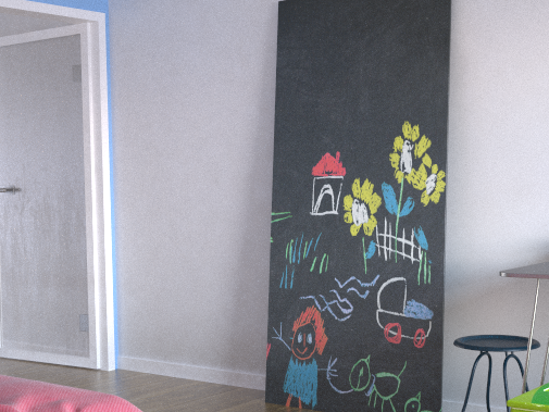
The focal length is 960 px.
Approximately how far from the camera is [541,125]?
414cm

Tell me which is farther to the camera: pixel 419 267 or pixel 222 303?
pixel 222 303

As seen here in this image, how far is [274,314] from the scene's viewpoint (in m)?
4.79

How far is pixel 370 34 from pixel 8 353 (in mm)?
3200

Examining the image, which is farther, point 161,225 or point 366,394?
point 161,225

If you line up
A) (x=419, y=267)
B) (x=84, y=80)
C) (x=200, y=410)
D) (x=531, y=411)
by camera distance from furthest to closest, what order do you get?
(x=84, y=80) > (x=200, y=410) > (x=419, y=267) > (x=531, y=411)

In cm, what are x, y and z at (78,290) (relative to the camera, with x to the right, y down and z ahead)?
(-119, 51, 577)

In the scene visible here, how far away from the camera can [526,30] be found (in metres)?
4.16

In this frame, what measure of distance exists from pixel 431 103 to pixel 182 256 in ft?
5.83

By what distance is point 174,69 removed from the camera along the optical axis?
17.7 feet

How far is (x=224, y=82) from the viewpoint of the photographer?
518cm

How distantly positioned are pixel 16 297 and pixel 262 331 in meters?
1.87

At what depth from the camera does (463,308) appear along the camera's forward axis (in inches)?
172

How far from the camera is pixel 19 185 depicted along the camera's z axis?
6.03 metres

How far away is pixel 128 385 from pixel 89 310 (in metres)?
0.66

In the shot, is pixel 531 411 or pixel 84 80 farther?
pixel 84 80

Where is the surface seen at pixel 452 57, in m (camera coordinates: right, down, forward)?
(0.80, -0.67, 4.37)

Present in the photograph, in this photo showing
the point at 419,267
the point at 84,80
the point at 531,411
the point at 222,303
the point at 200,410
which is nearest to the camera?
the point at 531,411

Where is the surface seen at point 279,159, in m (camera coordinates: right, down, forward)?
(0.03, -0.23, 4.83)

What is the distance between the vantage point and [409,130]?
440 cm

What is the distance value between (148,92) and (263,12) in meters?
0.92

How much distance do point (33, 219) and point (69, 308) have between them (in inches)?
24.4

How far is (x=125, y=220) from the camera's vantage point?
18.6 feet
